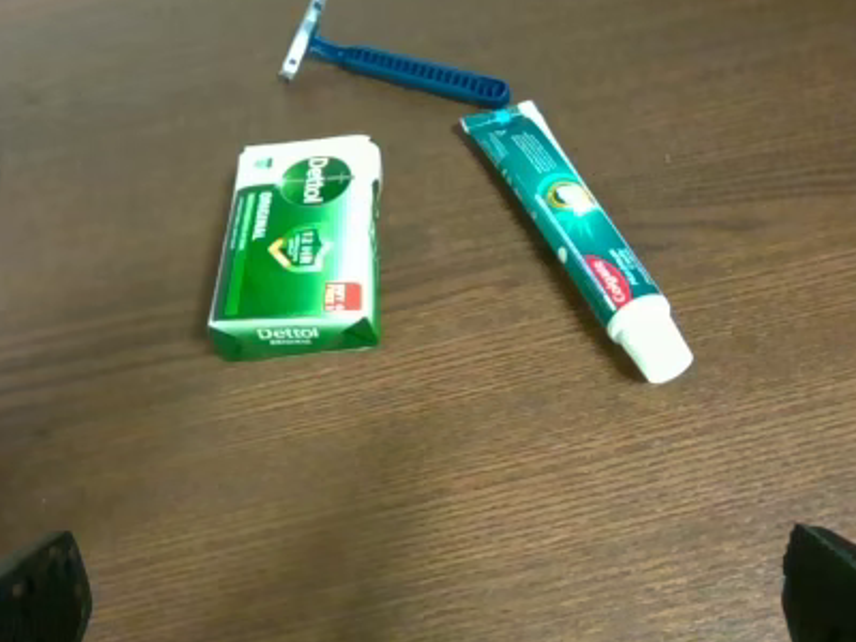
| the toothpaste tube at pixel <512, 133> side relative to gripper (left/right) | right |
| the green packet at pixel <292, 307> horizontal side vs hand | left |
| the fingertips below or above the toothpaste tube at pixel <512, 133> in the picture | below |
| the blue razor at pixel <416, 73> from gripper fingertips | 27.7 cm |
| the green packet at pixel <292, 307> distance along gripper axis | 14.5 cm |
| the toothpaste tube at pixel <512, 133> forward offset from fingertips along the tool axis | 22.7 cm |
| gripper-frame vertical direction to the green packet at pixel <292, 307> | down |
